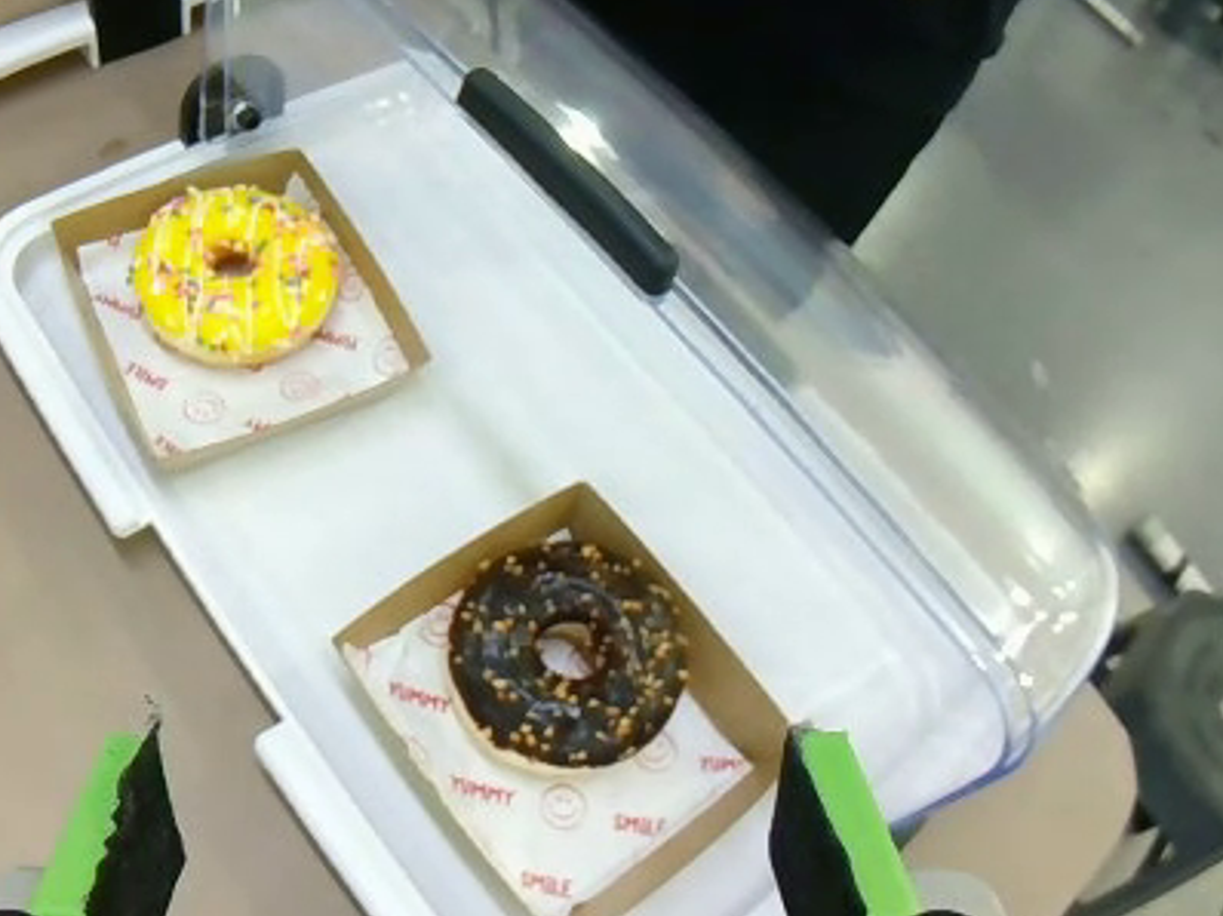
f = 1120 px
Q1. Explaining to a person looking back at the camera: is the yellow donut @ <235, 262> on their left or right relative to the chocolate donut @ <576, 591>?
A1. Right.

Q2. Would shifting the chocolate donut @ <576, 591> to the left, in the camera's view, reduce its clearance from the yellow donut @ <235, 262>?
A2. Yes.

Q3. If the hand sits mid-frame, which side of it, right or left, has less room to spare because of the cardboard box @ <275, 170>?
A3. Left.

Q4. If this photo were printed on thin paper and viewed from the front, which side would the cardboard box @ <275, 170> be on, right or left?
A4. Left.

